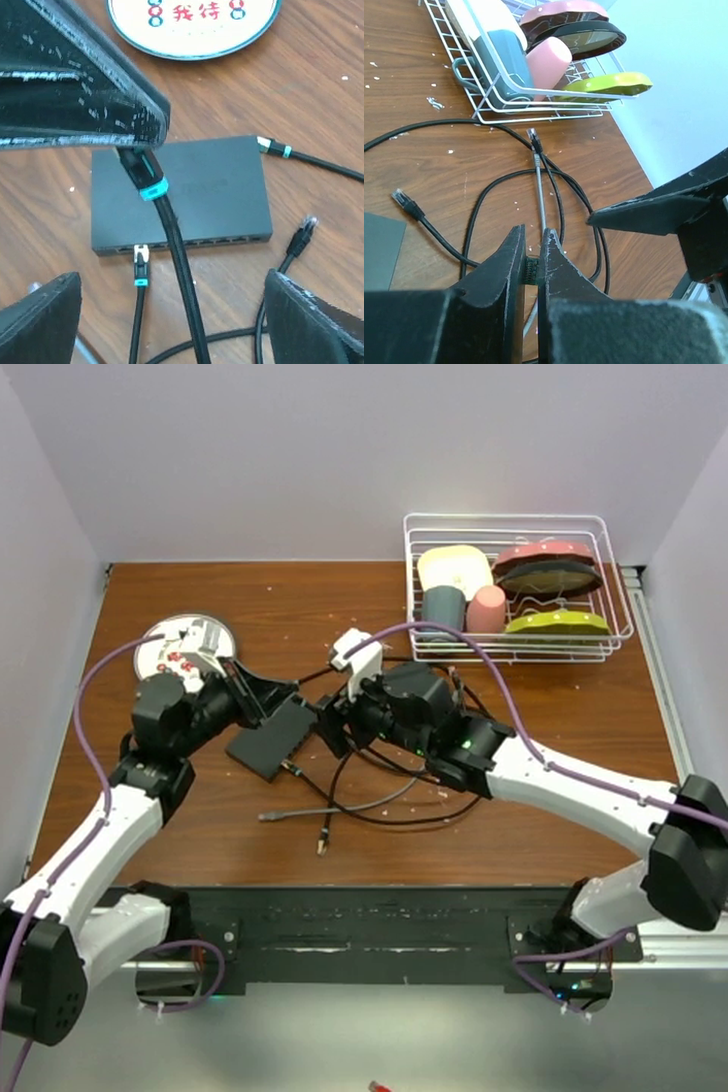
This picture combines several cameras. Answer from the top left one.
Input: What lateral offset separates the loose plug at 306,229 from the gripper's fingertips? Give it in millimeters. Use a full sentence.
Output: Seen from the wrist camera, the loose plug at 306,229 is offset from the fingertips by 119 millimeters right.
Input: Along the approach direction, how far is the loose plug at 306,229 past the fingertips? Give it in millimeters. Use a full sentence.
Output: Counting only the direction the gripper points, the loose plug at 306,229 is ahead of the jaw tips by 152 millimeters.
